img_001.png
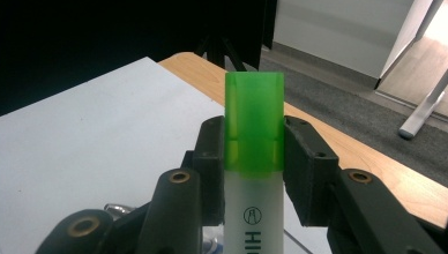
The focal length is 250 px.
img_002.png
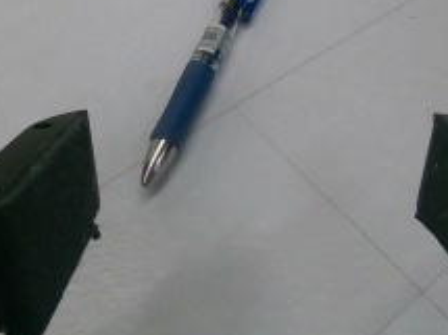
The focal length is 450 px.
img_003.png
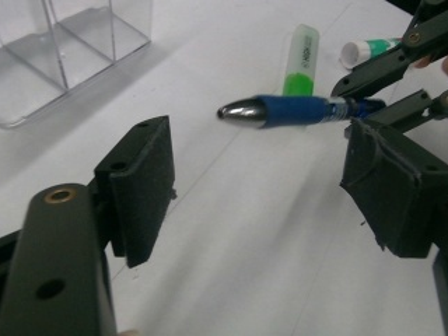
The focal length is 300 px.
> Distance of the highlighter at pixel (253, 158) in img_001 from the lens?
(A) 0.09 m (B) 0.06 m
A
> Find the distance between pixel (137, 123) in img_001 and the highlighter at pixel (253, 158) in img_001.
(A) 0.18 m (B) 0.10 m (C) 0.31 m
C
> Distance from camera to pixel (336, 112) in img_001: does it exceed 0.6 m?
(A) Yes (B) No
A
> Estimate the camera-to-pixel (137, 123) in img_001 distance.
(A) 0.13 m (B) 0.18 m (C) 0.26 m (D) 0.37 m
D
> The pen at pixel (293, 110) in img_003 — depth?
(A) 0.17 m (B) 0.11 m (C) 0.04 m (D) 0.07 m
B
